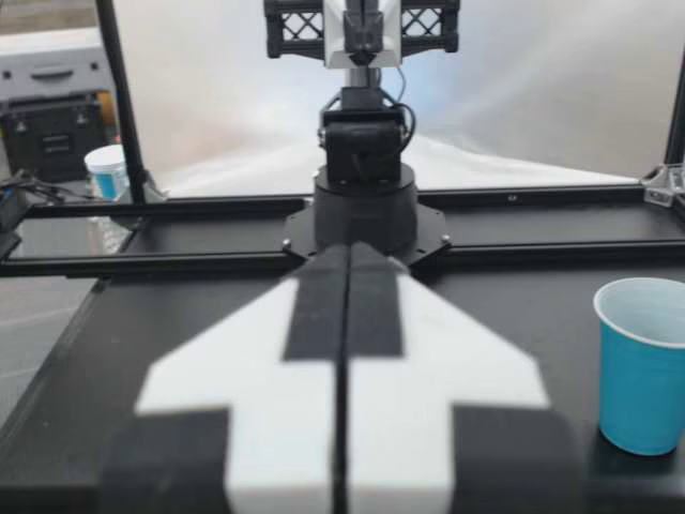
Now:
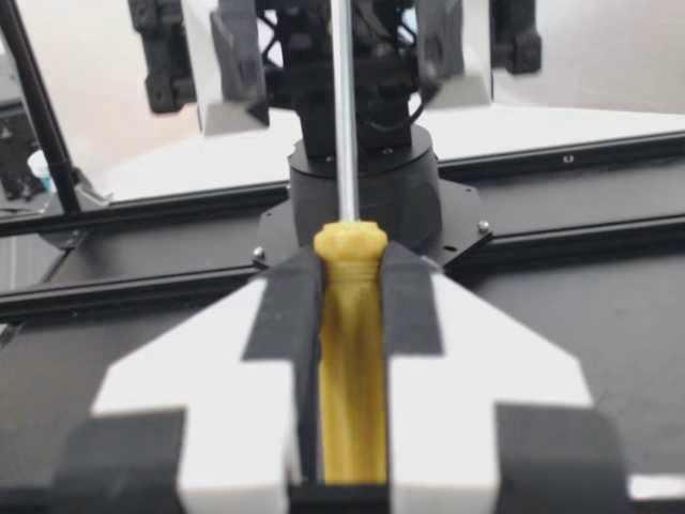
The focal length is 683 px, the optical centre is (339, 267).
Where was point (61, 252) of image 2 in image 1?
[130, 231]
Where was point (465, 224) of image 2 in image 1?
[432, 235]
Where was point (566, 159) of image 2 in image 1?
[511, 197]
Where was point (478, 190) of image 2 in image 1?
[445, 213]
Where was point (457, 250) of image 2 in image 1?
[425, 252]
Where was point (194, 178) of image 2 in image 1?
[231, 186]
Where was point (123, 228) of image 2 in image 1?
[177, 218]
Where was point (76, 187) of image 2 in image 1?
[144, 185]
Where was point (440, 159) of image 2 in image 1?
[419, 189]
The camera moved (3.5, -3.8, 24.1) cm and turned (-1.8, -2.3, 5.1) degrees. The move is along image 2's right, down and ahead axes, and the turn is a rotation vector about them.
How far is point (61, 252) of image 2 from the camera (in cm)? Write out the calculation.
Match in image 1: (130, 231)
Lens distortion: small
Corrected for the turn = (130, 231) rotated by (1.8, 2.3, -5.1) degrees = (156, 227)
Parallax in x = 156 − 61 = 95 px
Pixels from centre = 156 − 339 = -183 px
Depth = (focal length × move right − pixels from centre × move ahead) ÷ parallax = (683 × 3.5 − (-183) × 24.1) ÷ 95 = (2390.5 − (-4410.3)) ÷ 95 = 6800.8 ÷ 95 = 71.6 cm
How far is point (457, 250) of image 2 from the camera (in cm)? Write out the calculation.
Match in image 1: (425, 252)
Lens distortion: small
Corrected for the turn = (425, 252) rotated by (1.8, 2.3, -5.1) degrees = (450, 222)
Parallax in y = 222 − 250 = -28 px
Pixels from centre = 222 − 267 = -45 px
Depth = (focal length × move down − pixels from centre × move ahead) ÷ parallax = (683 × (-3.8) − (-45) × 24.1) ÷ (-28) = (-2595.4 − (-1084.5)) ÷ (-28) = -1510.9 ÷ (-28) = 54.0 cm
